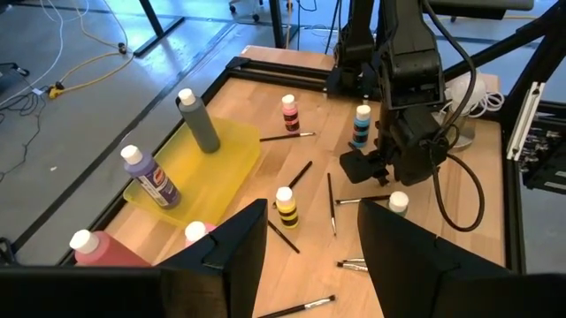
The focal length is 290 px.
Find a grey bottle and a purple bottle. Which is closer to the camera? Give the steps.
Grey bottle: at (189, 102), depth ≈ 57.6 cm
Purple bottle: at (142, 167), depth ≈ 49.6 cm
Compare the depths: 49.6 < 57.6
Closer: purple bottle
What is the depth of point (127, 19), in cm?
329.6
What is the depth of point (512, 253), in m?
0.460
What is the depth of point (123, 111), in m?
2.241
